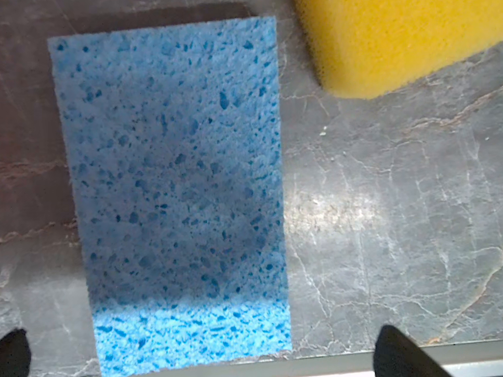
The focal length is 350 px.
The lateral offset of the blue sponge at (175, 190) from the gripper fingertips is 0.009 m to the left.
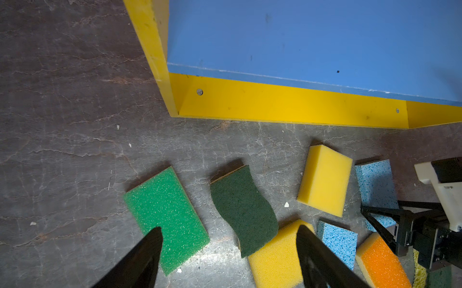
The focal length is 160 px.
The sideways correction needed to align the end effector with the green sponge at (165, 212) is 0.085 m to the left.
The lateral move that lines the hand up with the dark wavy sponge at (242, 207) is 0.020 m to the right.
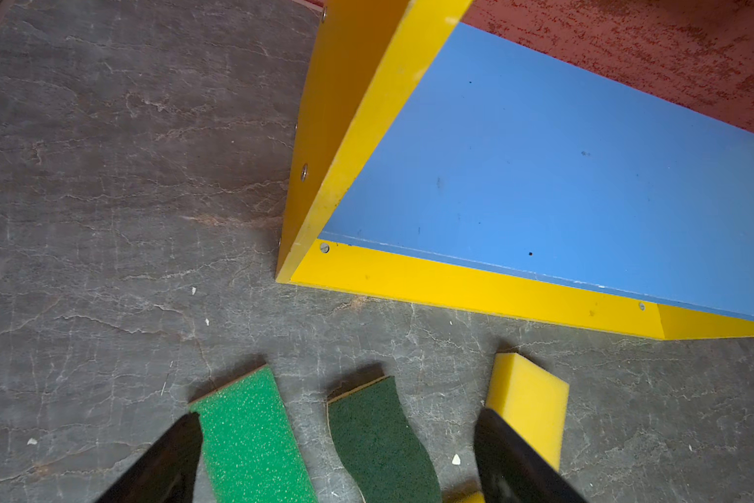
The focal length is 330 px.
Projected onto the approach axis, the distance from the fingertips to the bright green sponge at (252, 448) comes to 0.100 m.
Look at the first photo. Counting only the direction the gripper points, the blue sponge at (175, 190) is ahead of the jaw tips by 0.045 m.
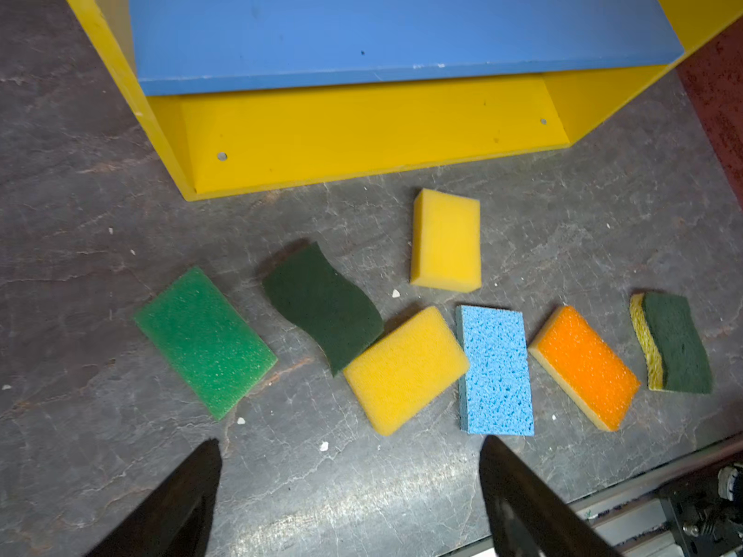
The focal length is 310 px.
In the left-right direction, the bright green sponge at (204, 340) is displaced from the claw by 0.128 m to the left.
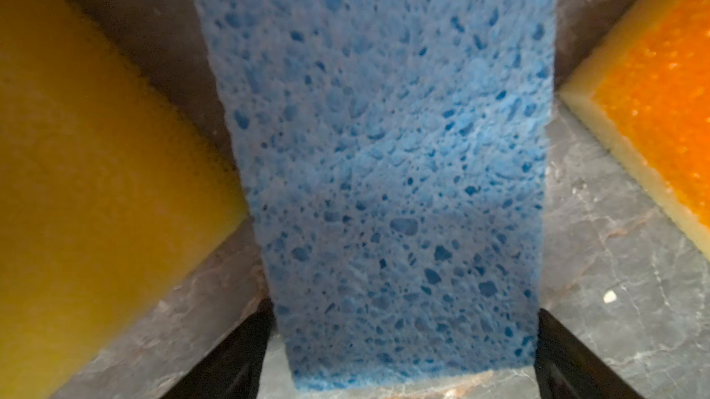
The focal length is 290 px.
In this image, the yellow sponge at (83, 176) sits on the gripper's left.
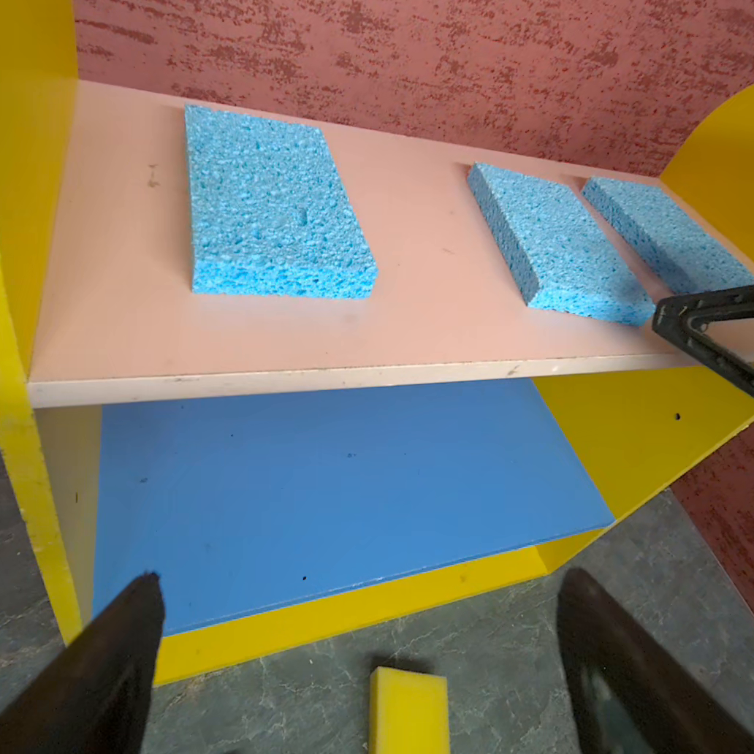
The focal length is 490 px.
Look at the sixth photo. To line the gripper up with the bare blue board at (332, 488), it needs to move 0.024 m to the left.
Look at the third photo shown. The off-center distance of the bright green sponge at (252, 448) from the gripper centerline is 0.066 m to the left.
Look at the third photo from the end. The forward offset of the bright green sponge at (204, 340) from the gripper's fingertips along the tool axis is 0.160 m.
